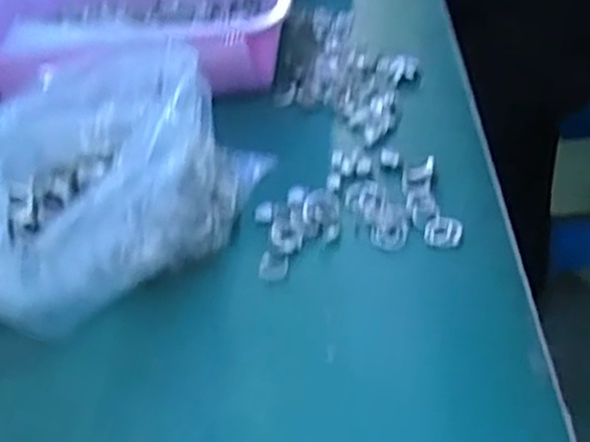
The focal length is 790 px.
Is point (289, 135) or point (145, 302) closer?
point (145, 302)

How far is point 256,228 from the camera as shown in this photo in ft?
1.980

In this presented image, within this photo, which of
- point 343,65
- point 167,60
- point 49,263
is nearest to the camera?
point 49,263

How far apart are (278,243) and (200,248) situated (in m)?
0.054

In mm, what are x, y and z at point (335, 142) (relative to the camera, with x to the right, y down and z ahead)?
(35, -67, 672)

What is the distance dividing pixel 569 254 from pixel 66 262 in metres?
1.018

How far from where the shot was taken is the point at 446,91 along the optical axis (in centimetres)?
69.9

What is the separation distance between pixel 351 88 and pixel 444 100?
86 mm

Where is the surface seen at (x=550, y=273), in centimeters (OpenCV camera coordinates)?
(45.1, 9.3, 136.0)

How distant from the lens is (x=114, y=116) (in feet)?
1.980

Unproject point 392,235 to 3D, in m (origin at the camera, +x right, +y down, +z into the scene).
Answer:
(0.069, 0.010, 0.557)

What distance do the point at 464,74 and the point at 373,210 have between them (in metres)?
0.207

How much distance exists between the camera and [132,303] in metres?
0.564

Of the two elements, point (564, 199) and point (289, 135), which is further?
point (564, 199)

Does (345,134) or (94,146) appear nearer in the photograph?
(94,146)

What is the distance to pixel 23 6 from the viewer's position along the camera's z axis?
2.796 feet

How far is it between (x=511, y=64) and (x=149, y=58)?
82.7cm

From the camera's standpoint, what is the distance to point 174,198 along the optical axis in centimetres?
57.8

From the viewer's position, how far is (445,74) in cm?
71.3

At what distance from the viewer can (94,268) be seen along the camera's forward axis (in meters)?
0.547

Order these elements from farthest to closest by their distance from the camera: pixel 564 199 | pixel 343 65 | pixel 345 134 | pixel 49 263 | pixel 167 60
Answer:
pixel 564 199
pixel 343 65
pixel 345 134
pixel 167 60
pixel 49 263

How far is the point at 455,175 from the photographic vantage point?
59.6 centimetres

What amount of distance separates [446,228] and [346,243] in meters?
0.072
